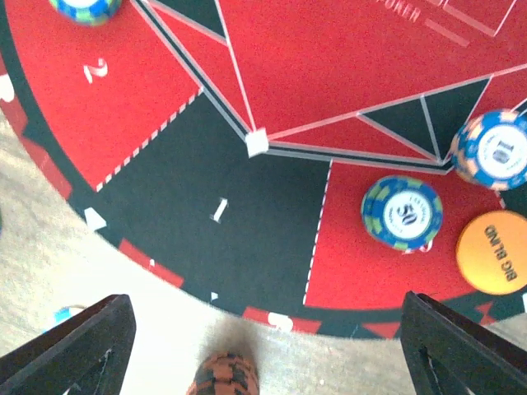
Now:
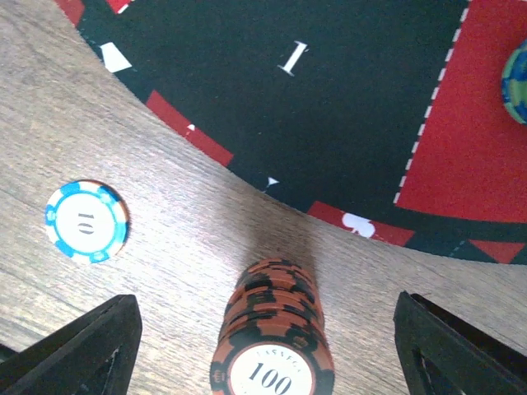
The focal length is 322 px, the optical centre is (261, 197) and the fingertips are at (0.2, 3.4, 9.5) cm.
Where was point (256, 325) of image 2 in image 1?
out of view
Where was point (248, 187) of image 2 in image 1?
[197, 301]
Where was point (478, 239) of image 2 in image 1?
[368, 323]
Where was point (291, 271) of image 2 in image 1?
[233, 364]
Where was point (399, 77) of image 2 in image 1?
[293, 217]
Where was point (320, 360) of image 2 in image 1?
out of view
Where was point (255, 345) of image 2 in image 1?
out of view
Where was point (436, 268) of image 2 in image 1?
[343, 348]
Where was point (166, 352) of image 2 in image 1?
out of view
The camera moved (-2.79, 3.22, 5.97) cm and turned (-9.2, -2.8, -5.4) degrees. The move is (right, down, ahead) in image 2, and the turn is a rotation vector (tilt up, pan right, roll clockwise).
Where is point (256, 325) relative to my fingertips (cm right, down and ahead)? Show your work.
Match in image 1: out of view, so can't triangulate
Depth by eye ≈ 10.2 cm
Right of the camera = (x - centre x) · depth / focal length = (256 - 261) · 10.2 / 322 = -0.2 cm
Down from the camera = (y - centre y) · depth / focal length = (325 - 197) · 10.2 / 322 = 4.1 cm
From the fingertips = (right, down, depth) - fingertips = (-0.2, 4.1, 10.2) - (0.2, 3.4, 9.5) = (-0.4, 0.7, 0.7) cm
Between the fingers? yes
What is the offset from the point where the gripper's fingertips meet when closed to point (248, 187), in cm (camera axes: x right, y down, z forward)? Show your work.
Match in image 1: (197, 301)
Lens distortion: small
Corrected for the turn = (197, 301) rotated by (9.2, 2.8, 5.4) degrees = (209, 240)
Parallax in y = 240 - 187 = 53 px
Pixels from centre = 240 - 197 = 43 px
Depth = (focal length · move down - pixels from centre · move ahead) / parallax = (322 · 3.22 - 43 · 5.97) / 53 = (1036.84 - 256.71) / 53 = 780.13 / 53 = 14.7 cm
Right of the camera = (x - centre x) · depth / focal length = (248 - 261) · 14.7 / 322 = -0.6 cm
Down from the camera = (y - centre y) · depth / focal length = (187 - 197) · 14.7 / 322 = -0.5 cm
From the fingertips = (right, down, depth) - fingertips = (-0.6, -0.5, 14.7) - (0.2, 3.4, 9.5) = (-0.8, -3.9, 5.2) cm
Between the fingers? no
